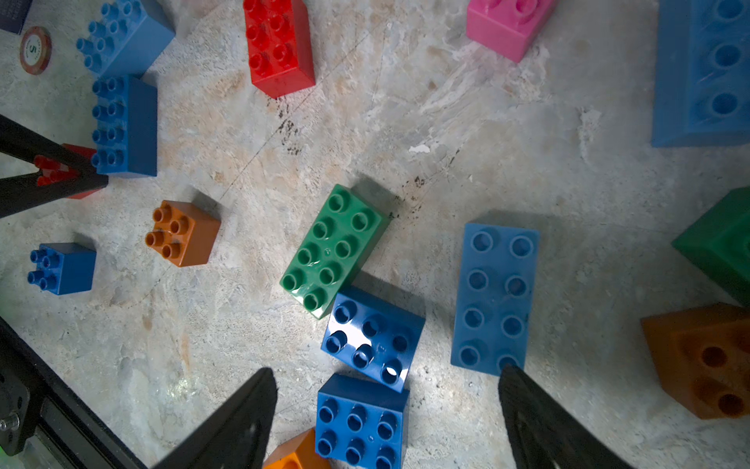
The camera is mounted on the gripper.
How long is the large green brick at pixel (347, 228), in centimetres?
6

narrower than 2 cm, the large green brick at pixel (347, 228)? (Y/N)
N.

Find the distance between the orange brick at pixel (183, 235) and the camera. Give it in centimetres.
17

